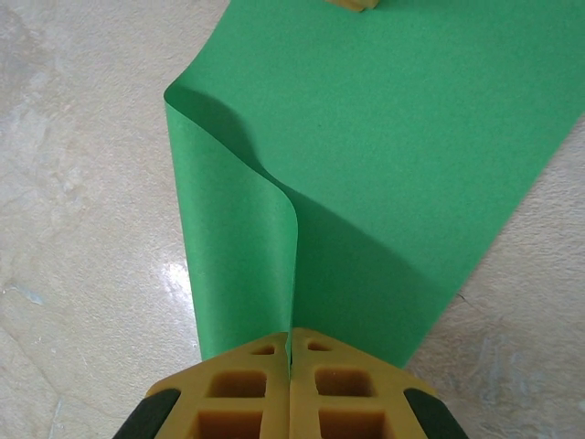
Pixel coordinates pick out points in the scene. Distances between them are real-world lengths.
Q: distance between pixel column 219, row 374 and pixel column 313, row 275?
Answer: That's roughly 35 mm.
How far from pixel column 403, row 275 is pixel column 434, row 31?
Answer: Straight line: 60 mm.
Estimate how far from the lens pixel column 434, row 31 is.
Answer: Roughly 88 mm.
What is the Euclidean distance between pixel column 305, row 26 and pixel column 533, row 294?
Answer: Best guess: 89 mm.
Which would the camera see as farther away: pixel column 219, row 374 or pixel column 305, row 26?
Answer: Pixel column 305, row 26, I'd say.
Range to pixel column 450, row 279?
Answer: Roughly 85 mm.
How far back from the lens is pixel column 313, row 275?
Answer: Close to 95 mm.
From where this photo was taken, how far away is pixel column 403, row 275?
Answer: Somewhere near 88 mm.
